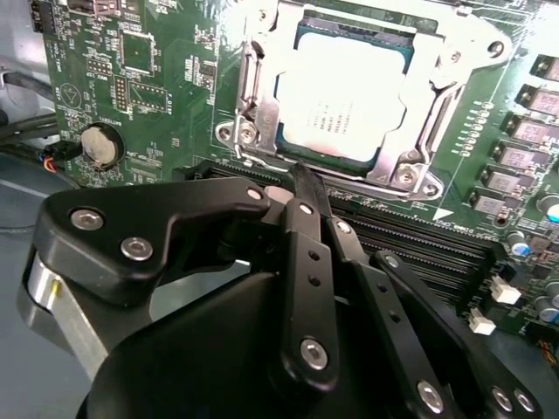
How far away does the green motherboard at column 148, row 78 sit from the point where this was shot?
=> 0.160 m.
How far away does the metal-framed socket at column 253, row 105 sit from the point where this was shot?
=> 0.145 m.
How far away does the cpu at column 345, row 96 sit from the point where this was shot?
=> 0.132 m.
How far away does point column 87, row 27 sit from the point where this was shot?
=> 0.156 m.
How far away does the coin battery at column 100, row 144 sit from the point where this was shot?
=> 0.177 m.
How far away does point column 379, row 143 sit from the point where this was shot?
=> 0.139 m.
